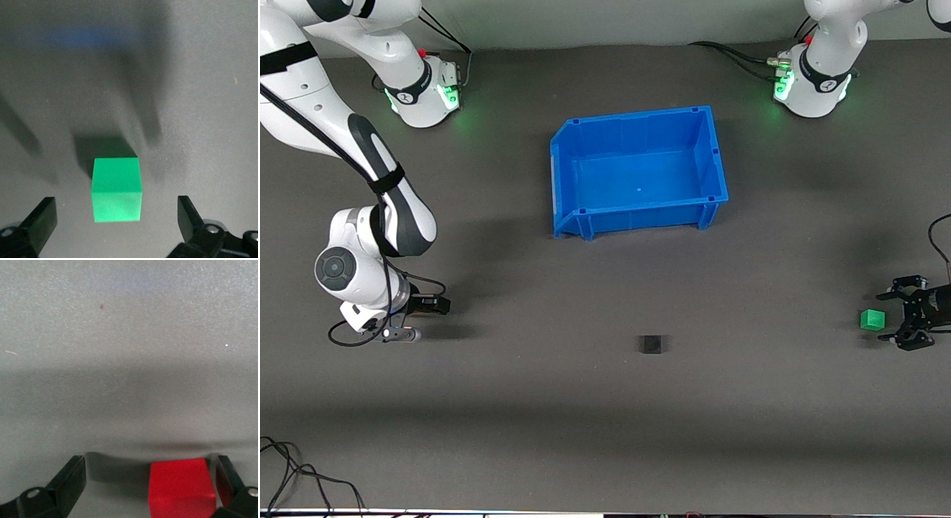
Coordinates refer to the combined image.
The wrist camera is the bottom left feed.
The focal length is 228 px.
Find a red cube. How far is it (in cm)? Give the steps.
Pixel: (181, 491)
Opposite edges: (148, 490), (215, 490)
Apparent size = 215 - 148 = 67 px
Real size: about 3.8 cm
Depth = focal length * real size / apparent size = 228 * 3.8 / 67 = 12.9 cm
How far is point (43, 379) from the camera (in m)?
0.141
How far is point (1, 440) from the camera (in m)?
0.148
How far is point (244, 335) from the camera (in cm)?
13.7
